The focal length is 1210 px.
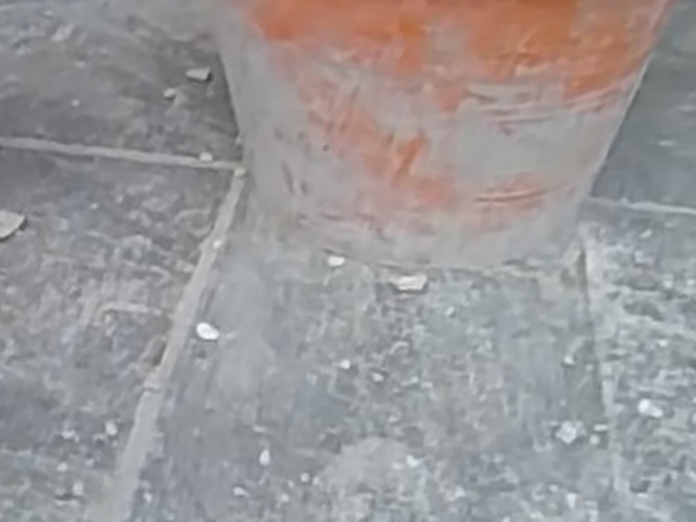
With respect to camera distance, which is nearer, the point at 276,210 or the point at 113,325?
the point at 113,325

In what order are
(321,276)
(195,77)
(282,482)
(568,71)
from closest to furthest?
(282,482), (568,71), (321,276), (195,77)

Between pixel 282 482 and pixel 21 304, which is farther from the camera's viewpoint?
pixel 21 304

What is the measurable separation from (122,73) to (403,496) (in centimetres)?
42.0

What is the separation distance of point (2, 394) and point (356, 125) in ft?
0.687

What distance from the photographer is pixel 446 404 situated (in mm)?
557

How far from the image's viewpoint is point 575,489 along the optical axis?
0.520 m

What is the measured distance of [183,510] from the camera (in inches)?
19.57

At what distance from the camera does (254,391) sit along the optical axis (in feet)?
1.839

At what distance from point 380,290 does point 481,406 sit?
9.6cm

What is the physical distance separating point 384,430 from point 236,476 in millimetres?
70

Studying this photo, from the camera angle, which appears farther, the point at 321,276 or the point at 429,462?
the point at 321,276

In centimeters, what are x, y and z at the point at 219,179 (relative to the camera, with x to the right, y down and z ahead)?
(-7.6, -4.8, 71.3)

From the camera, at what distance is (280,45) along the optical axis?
58.4 centimetres

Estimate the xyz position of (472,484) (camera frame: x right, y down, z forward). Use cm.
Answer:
(5.1, 9.2, 51.8)

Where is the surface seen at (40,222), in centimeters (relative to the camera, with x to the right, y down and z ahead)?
(-17.0, -2.1, 66.1)

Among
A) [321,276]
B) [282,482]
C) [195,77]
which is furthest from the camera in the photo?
[195,77]

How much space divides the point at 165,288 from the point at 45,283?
6.2 cm

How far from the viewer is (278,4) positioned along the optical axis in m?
0.573

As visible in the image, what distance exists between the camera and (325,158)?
2.003ft

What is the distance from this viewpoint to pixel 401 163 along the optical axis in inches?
23.30

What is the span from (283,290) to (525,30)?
0.596ft

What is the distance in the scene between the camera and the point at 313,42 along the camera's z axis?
1.883 feet
